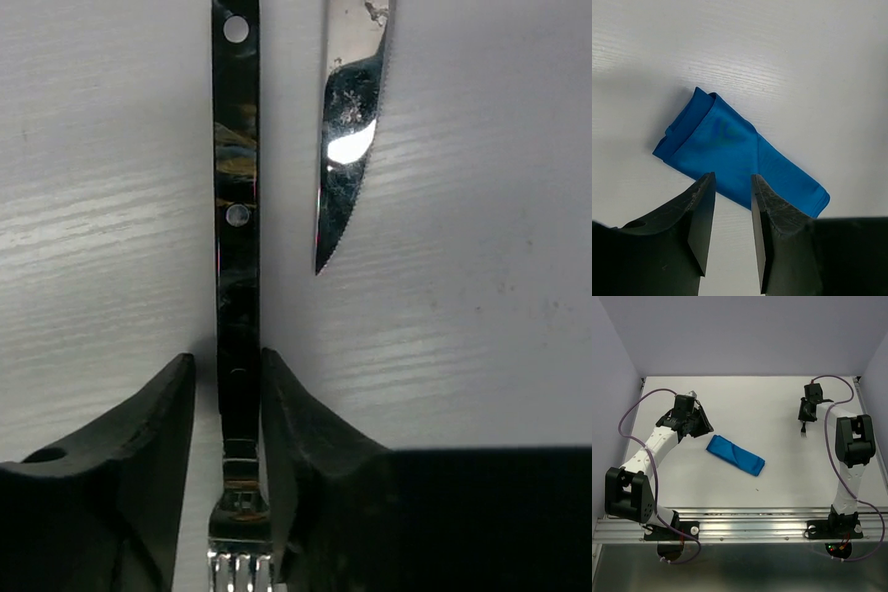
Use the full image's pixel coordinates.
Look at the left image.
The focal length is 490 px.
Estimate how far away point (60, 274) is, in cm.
14.7
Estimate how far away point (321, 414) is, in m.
0.093
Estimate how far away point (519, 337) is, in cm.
14.7
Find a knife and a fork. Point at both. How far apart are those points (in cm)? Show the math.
Knife: at (350, 122), depth ≈ 13.2 cm
Fork: at (235, 223), depth ≈ 13.4 cm
Difference in the image plane ≈ 4.1 cm
Depth difference = 13.4 - 13.2 = 0.2 cm
Distance = √(difference in the image plane² + depth difference²) = √(4.1² + 0.2²) = 4.1 cm
